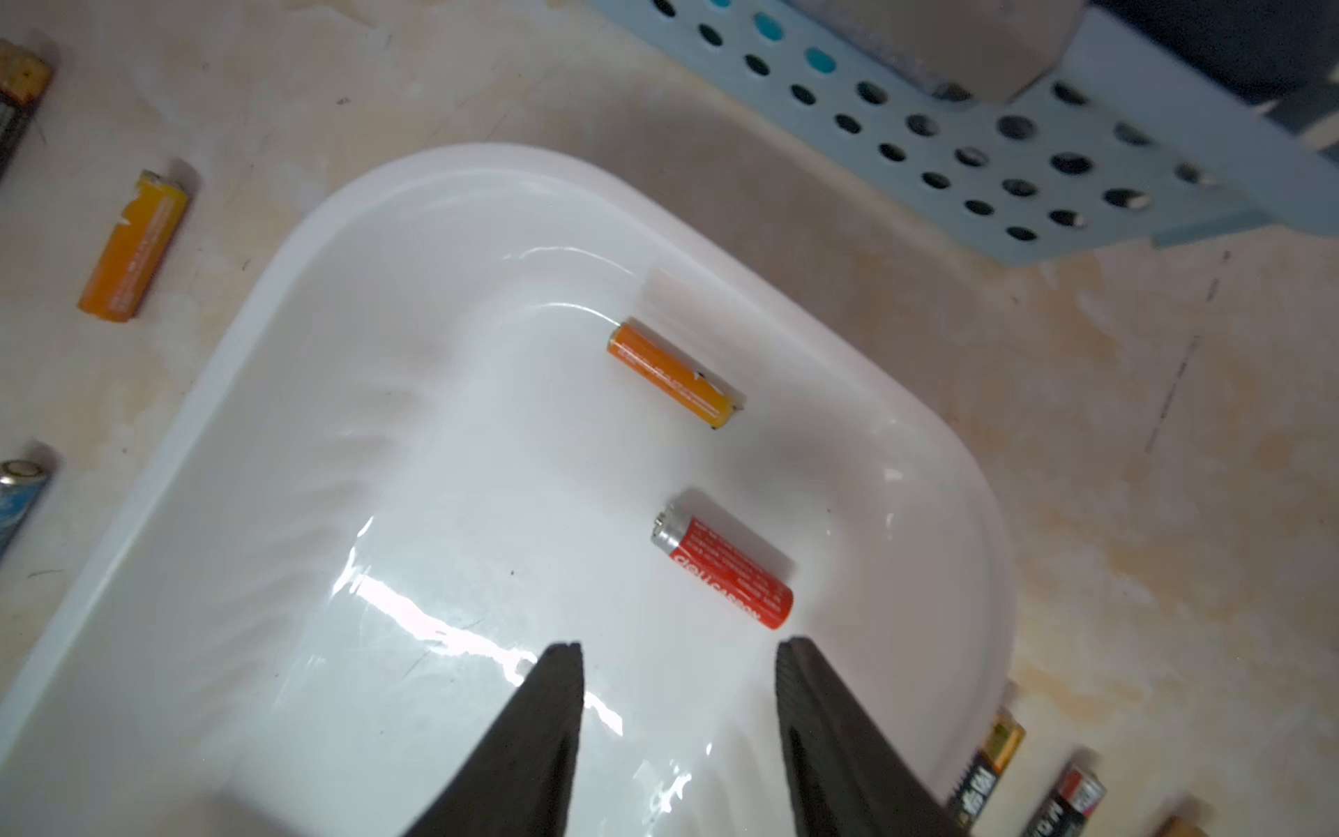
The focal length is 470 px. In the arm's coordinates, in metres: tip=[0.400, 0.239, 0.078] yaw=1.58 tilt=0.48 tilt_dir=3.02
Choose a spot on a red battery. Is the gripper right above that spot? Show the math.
Red battery: pixel (699, 550)
Going straight down, the gripper lands at: (664, 577)
Gap right in the image ≈ 0.010 m
Gap up in the image ≈ 0.011 m
Image right, in the arm's axes = (cos(yaw), sin(yaw)) = (cos(1.58), sin(1.58)) = (-0.009, 1.000)
Image up, in the arm's axes = (-sin(yaw), cos(yaw)) = (-1.000, -0.009)
Move = gap right × image right + gap up × image up = 0.010 × (-0.009, 1.000) + 0.011 × (-1.000, -0.009) = (-0.011, 0.010) m
New position = tip + move = (0.400, 0.239) + (-0.011, 0.010) = (0.389, 0.249) m
Length of the move = √((-0.011)² + 0.010²) = 0.015 m
Lined up (within 0.02 m)? 0.015 < 0.02, so yes
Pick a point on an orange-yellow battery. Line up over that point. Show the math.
Orange-yellow battery: pixel (634, 350)
Going straight down, the gripper lands at: (664, 577)
Gap right in the image ≈ -0.010 m
Gap up in the image ≈ 0.069 m
Image right, in the arm's axes = (cos(yaw), sin(yaw)) = (cos(1.58), sin(1.58)) = (-0.009, 1.000)
Image up, in the arm's axes = (-sin(yaw), cos(yaw)) = (-1.000, -0.009)
Move = gap right × image right + gap up × image up = -0.010 × (-0.009, 1.000) + 0.069 × (-1.000, -0.009) = (-0.069, -0.011) m
New position = tip + move = (0.400, 0.239) + (-0.069, -0.011) = (0.331, 0.228) m
Length of the move = √((-0.069)² + (-0.011)²) = 0.070 m
Lined up to begin with (within 0.02 m)? 0.070 ≥ 0.02, so no
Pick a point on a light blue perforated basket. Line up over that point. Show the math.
Light blue perforated basket: pixel (1127, 149)
Going straight down, the gripper lands at: (664, 577)
Gap right in the image ≈ 0.091 m
Gap up in the image ≈ 0.101 m
Image right, in the arm's axes = (cos(yaw), sin(yaw)) = (cos(1.58), sin(1.58)) = (-0.009, 1.000)
Image up, in the arm's axes = (-sin(yaw), cos(yaw)) = (-1.000, -0.009)
Move = gap right × image right + gap up × image up = 0.091 × (-0.009, 1.000) + 0.101 × (-1.000, -0.009) = (-0.102, 0.090) m
New position = tip + move = (0.400, 0.239) + (-0.102, 0.090) = (0.298, 0.329) m
Length of the move = √((-0.102)² + 0.090²) = 0.136 m
Lined up to begin with (within 0.02 m)? 0.136 ≥ 0.02, so no
